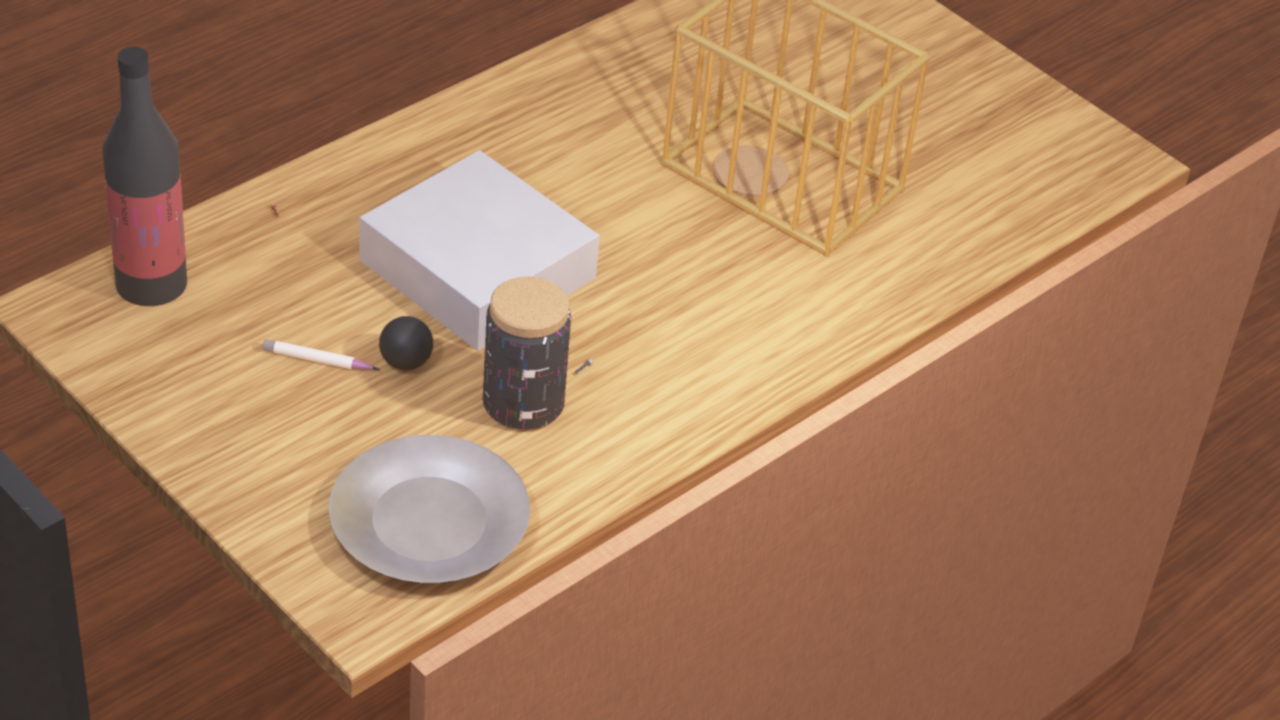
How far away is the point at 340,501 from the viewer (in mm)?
2409

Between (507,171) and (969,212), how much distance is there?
53.5cm

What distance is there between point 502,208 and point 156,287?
37.8 centimetres

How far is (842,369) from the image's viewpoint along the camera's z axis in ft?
8.605

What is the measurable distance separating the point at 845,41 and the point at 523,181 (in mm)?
546

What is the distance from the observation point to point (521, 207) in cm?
267.6

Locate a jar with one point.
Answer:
[526,352]

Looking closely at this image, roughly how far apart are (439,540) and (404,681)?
0.917m

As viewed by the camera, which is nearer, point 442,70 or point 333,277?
point 333,277

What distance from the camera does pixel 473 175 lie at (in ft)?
8.887

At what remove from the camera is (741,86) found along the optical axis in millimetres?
2693

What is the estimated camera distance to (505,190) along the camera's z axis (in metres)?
2.695

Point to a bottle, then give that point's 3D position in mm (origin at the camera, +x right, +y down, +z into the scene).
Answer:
[143,192], at (-503, -170, 2503)

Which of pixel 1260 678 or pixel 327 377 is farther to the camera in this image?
pixel 1260 678

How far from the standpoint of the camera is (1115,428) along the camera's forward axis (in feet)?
9.494

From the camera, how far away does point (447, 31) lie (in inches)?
169.75

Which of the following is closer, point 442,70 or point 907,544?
point 907,544

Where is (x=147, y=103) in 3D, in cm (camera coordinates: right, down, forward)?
(-49.0, -25.5, 246.0)

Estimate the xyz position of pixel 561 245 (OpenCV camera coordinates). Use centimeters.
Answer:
(-8.4, -12.2, 263.6)
